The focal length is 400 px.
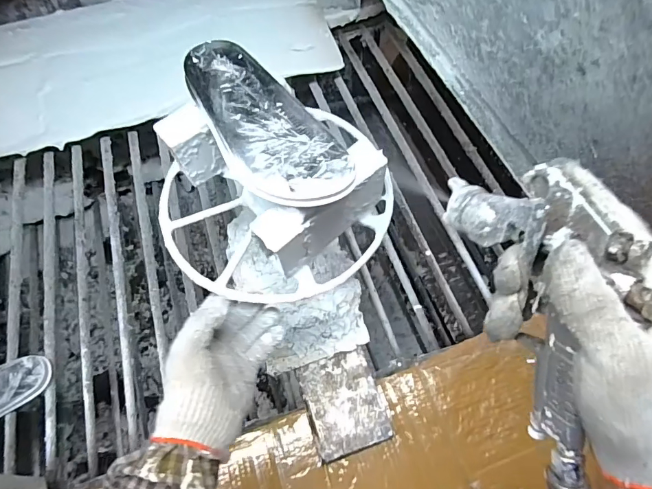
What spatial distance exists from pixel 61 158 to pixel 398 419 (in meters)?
1.02

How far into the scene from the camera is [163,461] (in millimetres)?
322

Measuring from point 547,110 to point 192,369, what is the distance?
56.6 cm

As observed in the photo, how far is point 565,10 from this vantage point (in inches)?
19.28

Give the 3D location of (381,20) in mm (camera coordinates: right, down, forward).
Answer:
(150, -604, 1080)

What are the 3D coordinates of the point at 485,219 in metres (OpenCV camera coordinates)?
(0.102, -0.016, 0.258)

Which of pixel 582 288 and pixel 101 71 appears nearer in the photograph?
pixel 582 288

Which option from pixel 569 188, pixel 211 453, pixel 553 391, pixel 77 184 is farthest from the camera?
pixel 77 184

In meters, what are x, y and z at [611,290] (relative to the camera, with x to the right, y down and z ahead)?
(0.141, 0.023, 0.198)

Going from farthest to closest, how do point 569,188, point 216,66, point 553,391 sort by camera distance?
point 216,66 > point 553,391 > point 569,188

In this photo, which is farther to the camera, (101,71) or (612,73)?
(101,71)

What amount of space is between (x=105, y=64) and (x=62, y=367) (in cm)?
84.0

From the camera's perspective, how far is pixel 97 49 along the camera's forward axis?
99.2 centimetres

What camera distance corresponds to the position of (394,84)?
1.02m

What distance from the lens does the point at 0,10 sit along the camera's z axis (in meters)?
1.44

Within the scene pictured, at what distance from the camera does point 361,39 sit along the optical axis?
3.642 feet

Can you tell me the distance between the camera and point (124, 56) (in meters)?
0.97

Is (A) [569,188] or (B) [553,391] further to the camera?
(B) [553,391]

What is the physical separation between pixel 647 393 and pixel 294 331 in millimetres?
479

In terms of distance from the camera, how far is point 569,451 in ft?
0.80

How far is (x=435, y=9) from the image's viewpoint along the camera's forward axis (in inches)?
29.36

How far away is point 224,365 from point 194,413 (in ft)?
0.19

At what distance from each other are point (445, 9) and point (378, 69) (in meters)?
0.35
